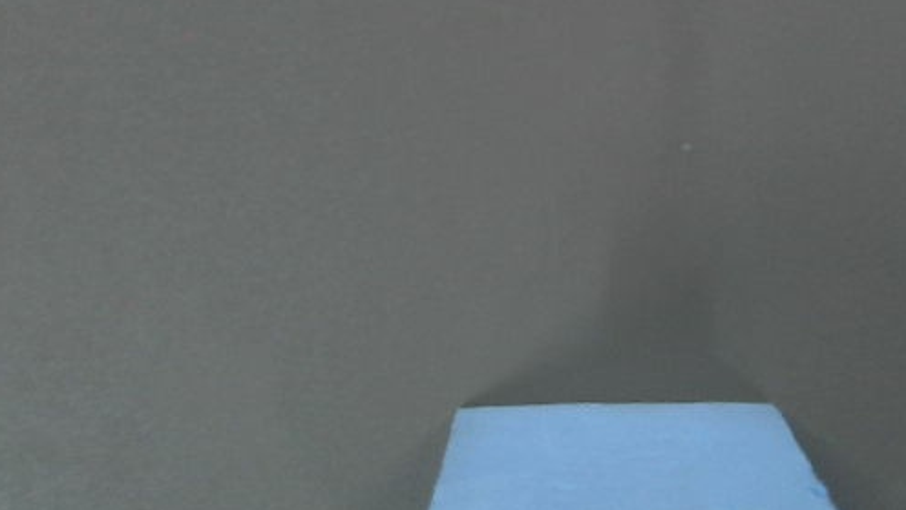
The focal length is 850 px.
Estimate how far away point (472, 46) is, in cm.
16.4
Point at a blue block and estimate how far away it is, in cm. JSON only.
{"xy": [556, 490], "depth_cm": 12.9}
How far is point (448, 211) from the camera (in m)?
0.167
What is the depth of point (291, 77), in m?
0.166
